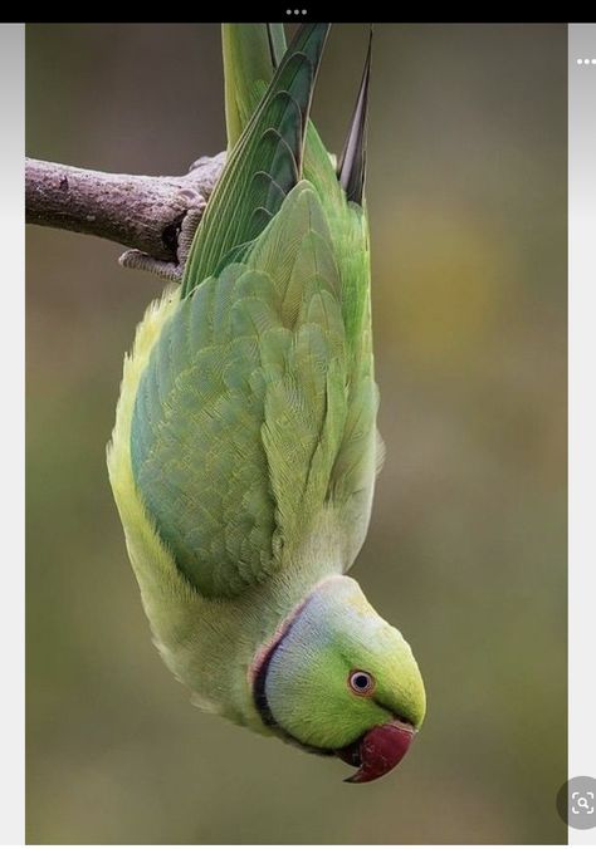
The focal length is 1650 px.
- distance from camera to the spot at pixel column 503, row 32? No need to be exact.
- approx. 498 millimeters
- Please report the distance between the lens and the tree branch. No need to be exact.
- approx. 473 millimeters
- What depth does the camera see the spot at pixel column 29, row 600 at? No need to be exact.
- approx. 497 millimeters
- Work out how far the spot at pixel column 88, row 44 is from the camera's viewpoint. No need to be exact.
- approx. 500 millimeters
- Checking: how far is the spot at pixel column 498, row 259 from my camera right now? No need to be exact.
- approx. 530 millimeters
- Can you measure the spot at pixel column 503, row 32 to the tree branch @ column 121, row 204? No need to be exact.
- approx. 128 millimeters
